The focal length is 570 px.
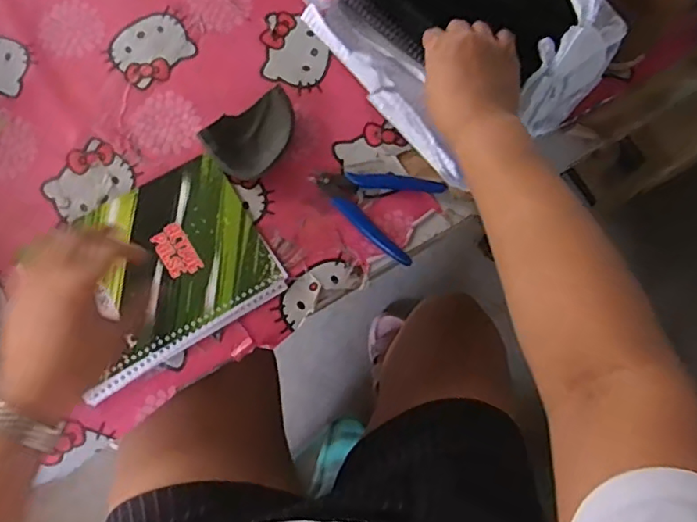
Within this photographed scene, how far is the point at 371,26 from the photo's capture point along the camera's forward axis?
0.563 m

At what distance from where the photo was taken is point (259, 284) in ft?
1.680

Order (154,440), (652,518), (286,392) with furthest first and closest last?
(286,392) → (154,440) → (652,518)

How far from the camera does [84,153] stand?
0.543 m

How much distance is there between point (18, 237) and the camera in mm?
518

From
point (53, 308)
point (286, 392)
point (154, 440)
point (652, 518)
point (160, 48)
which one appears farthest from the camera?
point (286, 392)

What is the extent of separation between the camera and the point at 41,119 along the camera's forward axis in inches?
21.74

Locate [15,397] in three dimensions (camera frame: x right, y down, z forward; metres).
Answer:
(-0.208, 0.085, 0.354)

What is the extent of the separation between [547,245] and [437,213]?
0.175 metres

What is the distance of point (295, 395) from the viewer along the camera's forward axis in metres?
1.176

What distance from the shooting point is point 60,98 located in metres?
0.557

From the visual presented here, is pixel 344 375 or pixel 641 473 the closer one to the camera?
pixel 641 473

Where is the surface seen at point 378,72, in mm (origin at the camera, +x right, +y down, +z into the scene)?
(28, -175, 527)

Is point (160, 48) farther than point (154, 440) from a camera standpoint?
Yes

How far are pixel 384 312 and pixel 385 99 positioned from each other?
75.1 cm

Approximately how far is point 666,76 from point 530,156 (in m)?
0.247

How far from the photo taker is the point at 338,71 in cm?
56.8

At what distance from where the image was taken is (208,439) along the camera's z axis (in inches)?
21.63

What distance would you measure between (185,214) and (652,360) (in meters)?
0.396

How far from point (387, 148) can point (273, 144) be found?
0.357ft

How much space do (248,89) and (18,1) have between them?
259mm

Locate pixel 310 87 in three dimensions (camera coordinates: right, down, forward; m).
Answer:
(-0.038, -0.172, 0.565)
